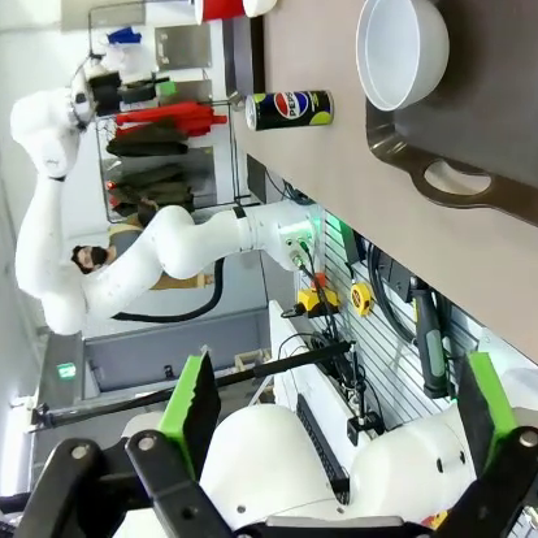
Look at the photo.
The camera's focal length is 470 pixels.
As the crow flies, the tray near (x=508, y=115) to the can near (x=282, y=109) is 13.8 inches.
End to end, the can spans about 4.8 inches.
